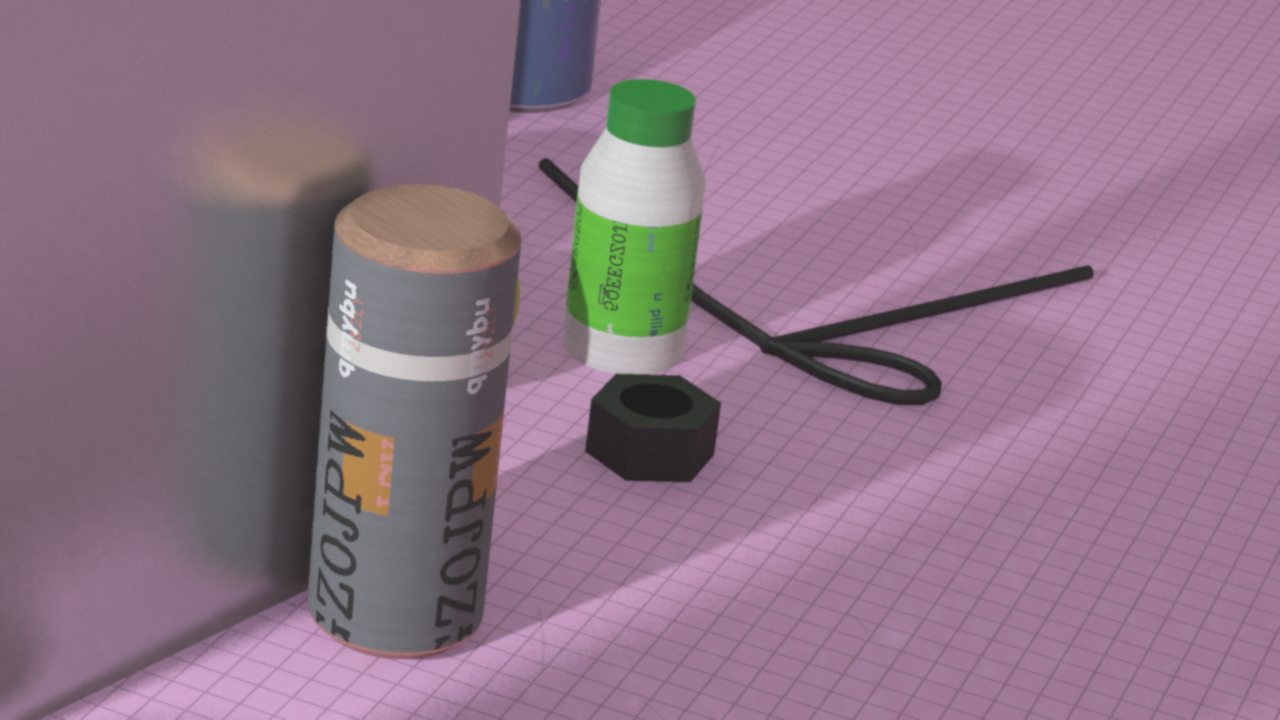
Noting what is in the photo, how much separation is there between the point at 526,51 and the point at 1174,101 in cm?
30.7

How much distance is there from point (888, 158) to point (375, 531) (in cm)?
46.6

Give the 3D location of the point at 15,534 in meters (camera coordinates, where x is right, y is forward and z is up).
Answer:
(-0.168, 0.857, -0.047)

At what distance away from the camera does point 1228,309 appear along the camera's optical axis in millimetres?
1229

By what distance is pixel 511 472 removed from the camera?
41.37 inches

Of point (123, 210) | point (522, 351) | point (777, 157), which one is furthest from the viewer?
point (777, 157)

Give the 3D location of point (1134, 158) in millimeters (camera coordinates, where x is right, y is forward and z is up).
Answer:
(211, 1356, 86)

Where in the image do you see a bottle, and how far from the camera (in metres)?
(636,233), 1.098 metres

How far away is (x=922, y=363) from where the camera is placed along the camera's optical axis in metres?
1.16

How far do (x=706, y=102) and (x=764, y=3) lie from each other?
13.3 cm

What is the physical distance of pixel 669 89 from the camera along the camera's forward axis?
1.11 metres

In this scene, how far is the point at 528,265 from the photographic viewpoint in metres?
1.20

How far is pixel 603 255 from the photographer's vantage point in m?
1.11

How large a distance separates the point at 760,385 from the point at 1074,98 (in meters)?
0.34

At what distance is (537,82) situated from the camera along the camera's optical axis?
1318 mm

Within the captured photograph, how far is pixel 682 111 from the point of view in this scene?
1090 mm

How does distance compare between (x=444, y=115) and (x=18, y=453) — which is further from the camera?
(x=444, y=115)

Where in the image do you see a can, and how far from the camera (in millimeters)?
(411, 418), 900 millimeters
